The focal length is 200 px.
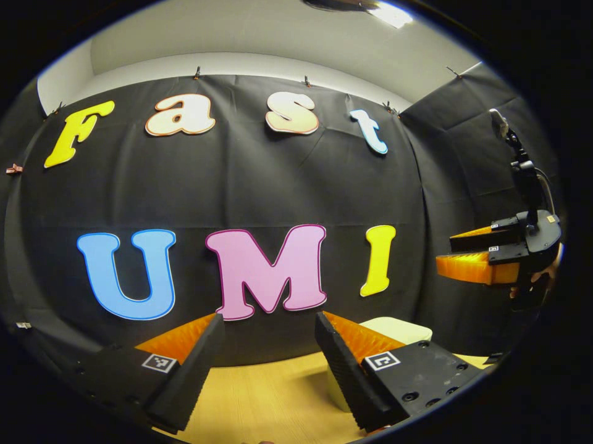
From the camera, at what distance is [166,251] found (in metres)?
0.428

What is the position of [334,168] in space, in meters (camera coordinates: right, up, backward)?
(0.135, 0.209, -0.649)

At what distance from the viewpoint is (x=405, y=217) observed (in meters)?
0.768

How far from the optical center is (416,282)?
0.785 metres

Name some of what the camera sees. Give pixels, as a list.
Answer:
- ceiling lamp (389,12)

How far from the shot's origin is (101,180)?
0.356 meters

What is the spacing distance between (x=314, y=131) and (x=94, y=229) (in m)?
0.801

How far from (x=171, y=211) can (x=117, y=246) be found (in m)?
0.206

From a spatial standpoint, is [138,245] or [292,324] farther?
[292,324]

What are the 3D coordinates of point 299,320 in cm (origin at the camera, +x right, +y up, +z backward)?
(2.0, -36.0, -56.5)

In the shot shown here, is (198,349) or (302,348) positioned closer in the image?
(198,349)

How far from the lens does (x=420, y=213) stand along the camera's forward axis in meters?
0.815

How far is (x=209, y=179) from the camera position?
1.598ft

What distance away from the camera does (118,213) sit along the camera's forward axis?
0.380 meters

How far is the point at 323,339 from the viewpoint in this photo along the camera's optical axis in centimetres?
11.3

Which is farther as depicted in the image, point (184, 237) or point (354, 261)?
point (354, 261)

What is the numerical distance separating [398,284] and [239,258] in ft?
2.198

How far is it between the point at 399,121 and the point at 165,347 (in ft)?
4.218
